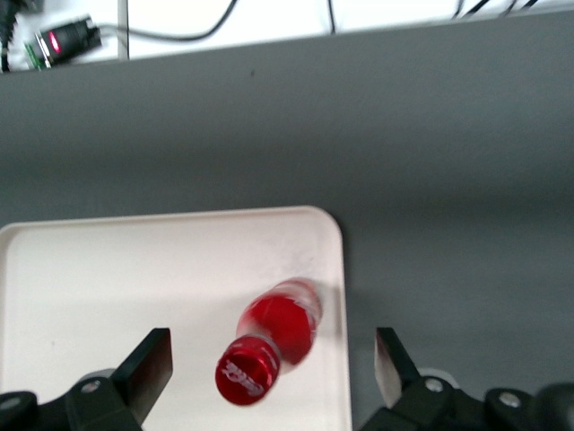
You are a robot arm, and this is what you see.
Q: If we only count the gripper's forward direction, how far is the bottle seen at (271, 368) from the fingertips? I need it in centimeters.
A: Approx. 1.2 cm.
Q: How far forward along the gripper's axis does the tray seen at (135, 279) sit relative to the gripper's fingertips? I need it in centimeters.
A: Around 19.9 cm to go.
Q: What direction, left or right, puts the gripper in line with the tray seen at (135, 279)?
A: Left, no doubt.
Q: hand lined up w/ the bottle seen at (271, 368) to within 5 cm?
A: yes
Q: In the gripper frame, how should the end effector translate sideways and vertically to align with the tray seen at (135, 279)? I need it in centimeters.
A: It's 15.3 cm to the left and 3.9 cm down in the gripper's frame.
